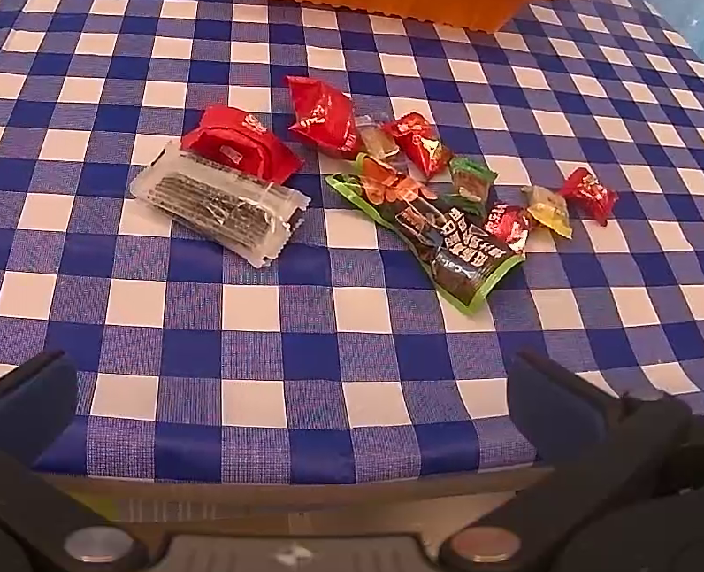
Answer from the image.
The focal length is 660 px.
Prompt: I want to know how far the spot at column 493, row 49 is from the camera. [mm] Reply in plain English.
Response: The distance from the camera to the spot at column 493, row 49 is 514 mm.

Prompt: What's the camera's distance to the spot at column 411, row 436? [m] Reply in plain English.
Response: The spot at column 411, row 436 lies at roughly 0.288 m from the camera.

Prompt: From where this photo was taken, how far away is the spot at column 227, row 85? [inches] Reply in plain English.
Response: Relative to the camera, the spot at column 227, row 85 sits at a depth of 16.6 in.

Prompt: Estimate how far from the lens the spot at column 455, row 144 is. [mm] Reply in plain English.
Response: The spot at column 455, row 144 appears at a camera distance of 429 mm.

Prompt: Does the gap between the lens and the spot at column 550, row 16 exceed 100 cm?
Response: no

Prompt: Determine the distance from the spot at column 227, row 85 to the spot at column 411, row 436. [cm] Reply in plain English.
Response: The actual distance between the spot at column 227, row 85 and the spot at column 411, row 436 is close to 26.5 cm.

